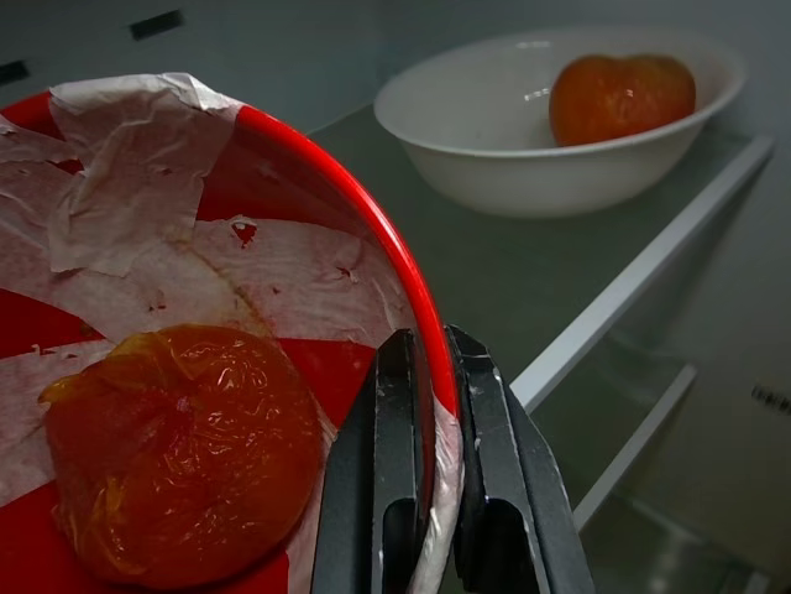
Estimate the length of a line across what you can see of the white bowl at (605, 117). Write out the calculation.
Real span ≈ 13.8 cm
Edges: (398, 138), (724, 106)
Span in the image = √((724 - 398)² + (138 - 106)²) = 328 px
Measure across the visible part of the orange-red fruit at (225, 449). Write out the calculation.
Real span ≈ 6.6 cm
Edges: (56, 475), (321, 435)
Span in the image = √((321 - 56)² + (475 - 435)²) = 268 px
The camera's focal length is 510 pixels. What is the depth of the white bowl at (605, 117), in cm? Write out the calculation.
Distance from the camera = focal length × real span / span in the image = 510 × 13.8 / 328 = 21.5 cm
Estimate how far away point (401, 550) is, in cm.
6.6
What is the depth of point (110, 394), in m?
0.12
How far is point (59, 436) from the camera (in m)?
0.12
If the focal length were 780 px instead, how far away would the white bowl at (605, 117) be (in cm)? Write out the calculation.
Distance from the camera = focal length × real span / span in the image = 780 × 13.8 / 328 = 32.8 cm
